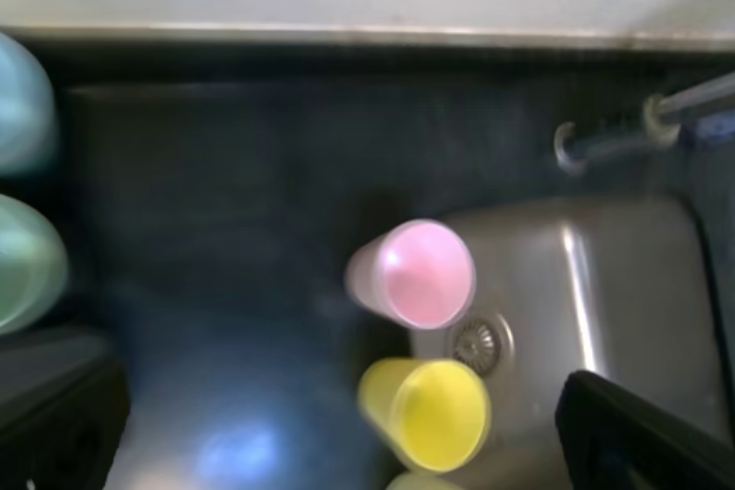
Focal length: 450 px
(1) Determine whether the yellow cup at <423, 401> is narrower than 7cm. Reply YES or NO.
Solution: NO
(2) The yellow cup at <423, 401> — depth in centimeters? Just the number.
Solution: 36.5
